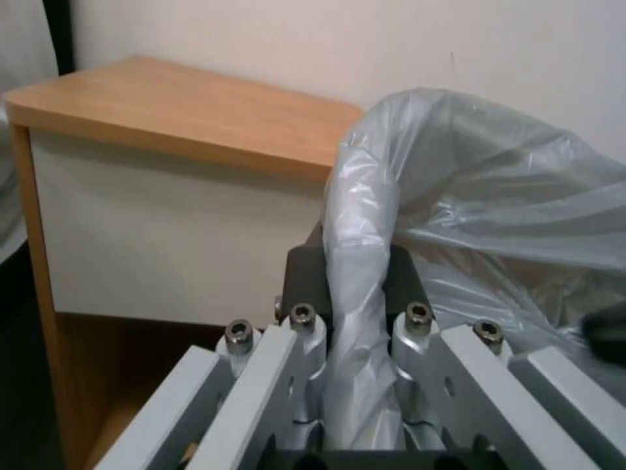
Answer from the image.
Input: checking depth order, the spot at pixel column 223, row 308 or the bag at column 359, row 216 nearer the camera?
Output: the bag at column 359, row 216
Input: checking depth order, the spot at pixel column 110, row 191 or the spot at pixel column 227, row 287 nearer the camera?
Output: the spot at pixel column 110, row 191
Input: checking depth order, the spot at pixel column 60, row 25 or the spot at pixel column 517, row 98 nearer the camera?
Output: the spot at pixel column 60, row 25
